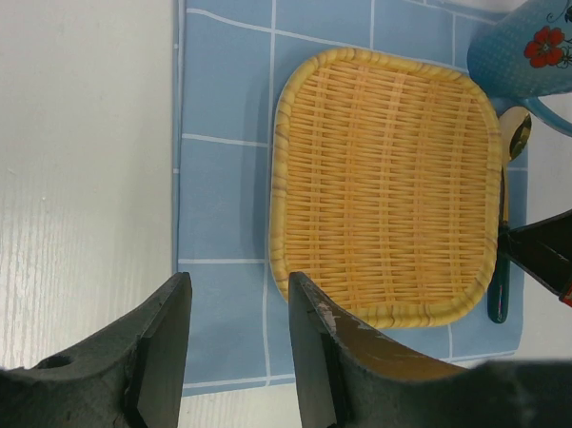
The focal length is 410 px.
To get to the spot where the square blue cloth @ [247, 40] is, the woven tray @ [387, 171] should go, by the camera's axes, 10.9 cm left, 8.7 cm up and 3.3 cm back.
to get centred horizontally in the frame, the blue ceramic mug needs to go left.
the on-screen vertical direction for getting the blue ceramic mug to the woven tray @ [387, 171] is down
